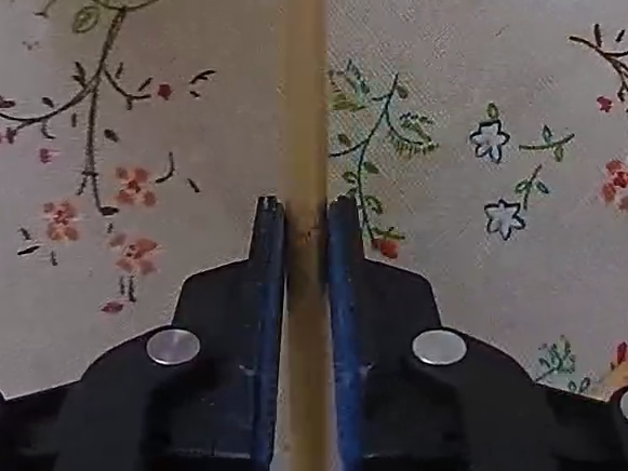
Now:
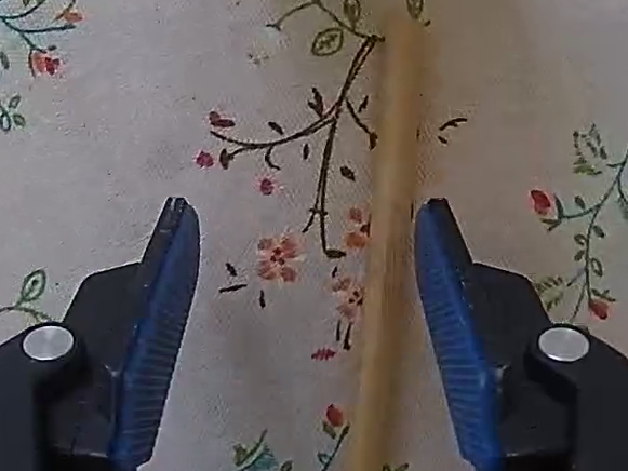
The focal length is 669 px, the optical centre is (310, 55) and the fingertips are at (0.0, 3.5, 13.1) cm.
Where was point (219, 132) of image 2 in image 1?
[4, 112]
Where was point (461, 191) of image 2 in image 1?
[216, 142]
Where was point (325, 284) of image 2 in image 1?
[104, 240]
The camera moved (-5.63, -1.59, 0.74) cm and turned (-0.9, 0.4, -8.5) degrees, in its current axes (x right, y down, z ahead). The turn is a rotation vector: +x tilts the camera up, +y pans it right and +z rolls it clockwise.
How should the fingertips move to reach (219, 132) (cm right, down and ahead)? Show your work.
In image 1: (4, 112)
Lens distortion: too large to triangulate
Estimated depth ≈ 14.0 cm
Right of the camera = (x - centre x) × depth / focal length = (219 - 310) × 14.0 / 669 = -1.9 cm
Down from the camera = (y - centre y) × depth / focal length = (132 - 55) × 14.0 / 669 = 1.6 cm
From the fingertips = (right, down, depth) - fingertips = (-1.9, 1.6, 14.0) - (0.0, 3.5, 13.1) = (-1.9, -1.9, 0.9) cm
Would the fingertips close on that exact spot? maybe
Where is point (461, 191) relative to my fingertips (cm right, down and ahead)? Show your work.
In image 1: (216, 142)
Lens distortion: small
With the camera's turn undone = (216, 142) rotated by (0.9, -0.4, 8.5) degrees = (200, 116)
Shift in x = 200 - 461 = -261 px
Pixels from centre = 200 - 310 = -110 px
Depth = (focal length × move right - pixels from centre × move ahead) / shift = (669 × (-5.63) - (-110) × 0.74) / (-261) = (-3766.47 - (-81.4)) / (-261) = -3685.07 / (-261) = 14.1 cm
Right of the camera ≈ 3.3 cm
Down from the camera ≈ 3.0 cm
From the fingertips = (right, down, depth) - fingertips = (3.3, 3.0, 14.1) - (0.0, 3.5, 13.1) = (3.3, -0.5, 1.0) cm
Would the fingertips close on that exact spot? maybe
